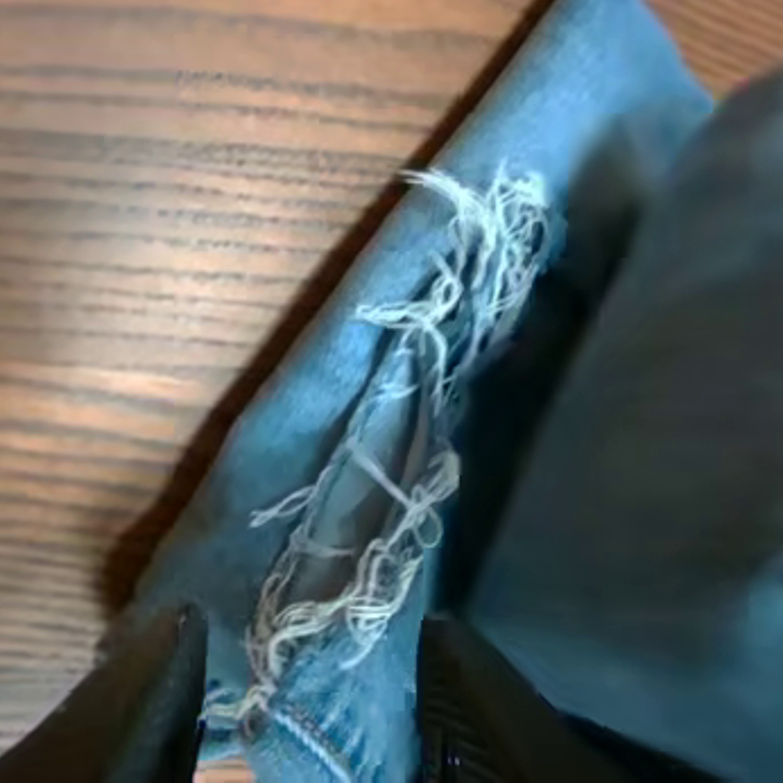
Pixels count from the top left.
(1) The gripper needs to line up with the frayed hem at (383, 512); what side-to-side move does that take? Tell me briefly.
Solution: Maybe 1.6 centimeters right.
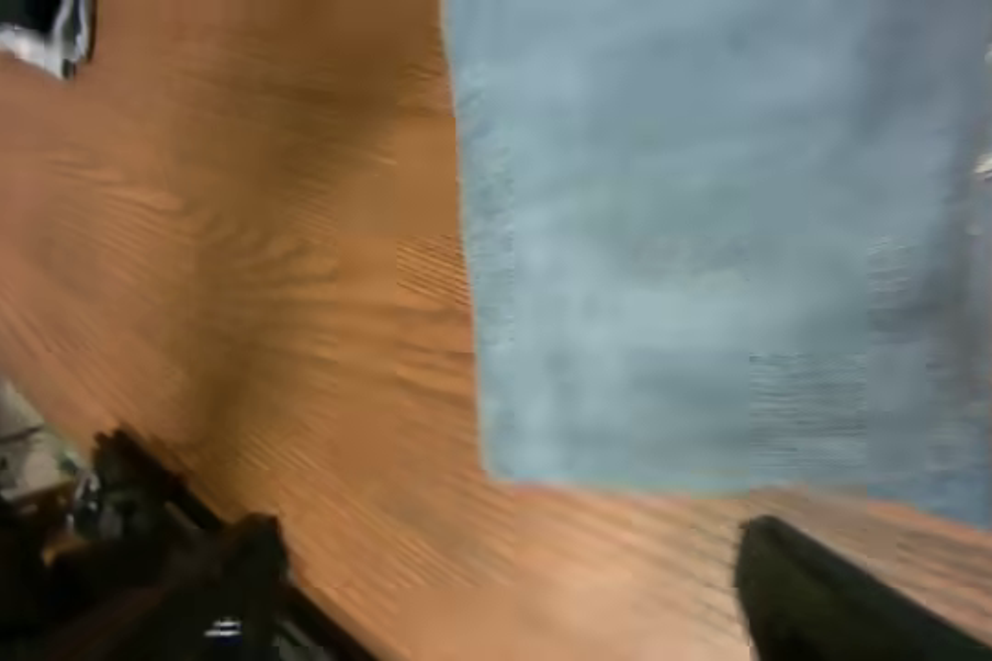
(2) The gripper needs to line up with the denim at (735, 241); what side-to-side move does that take? Tell me briefly.
Solution: Maybe 8.2 centimeters right.
